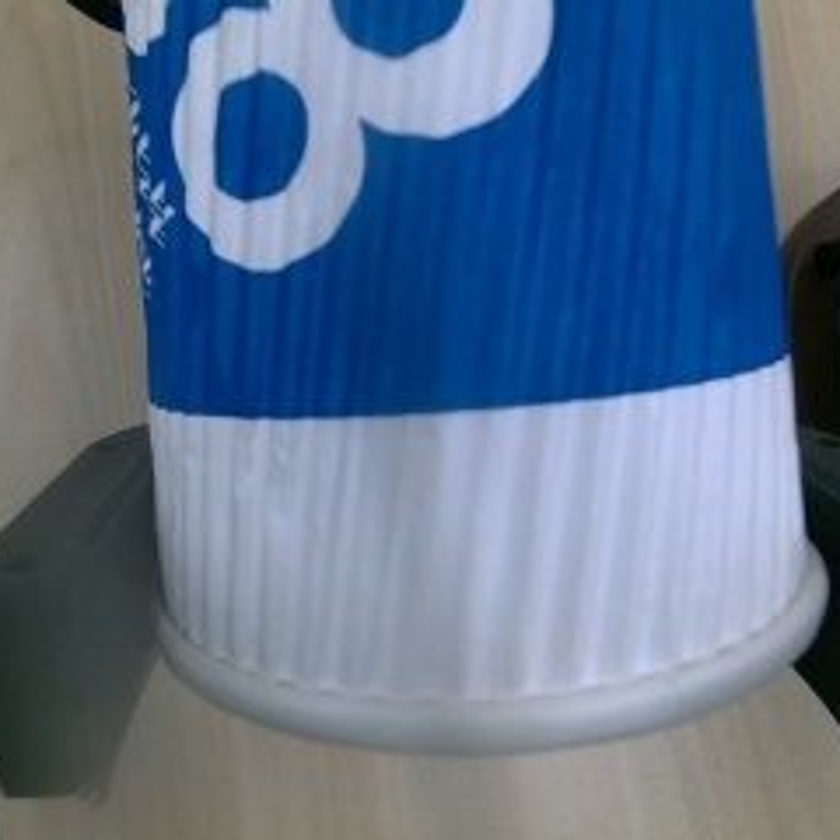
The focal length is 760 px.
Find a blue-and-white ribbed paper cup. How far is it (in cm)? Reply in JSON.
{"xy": [488, 561], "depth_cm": 5.9}
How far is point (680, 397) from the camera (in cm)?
5.9
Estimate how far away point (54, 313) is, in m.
0.17
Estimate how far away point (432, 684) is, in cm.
6.1
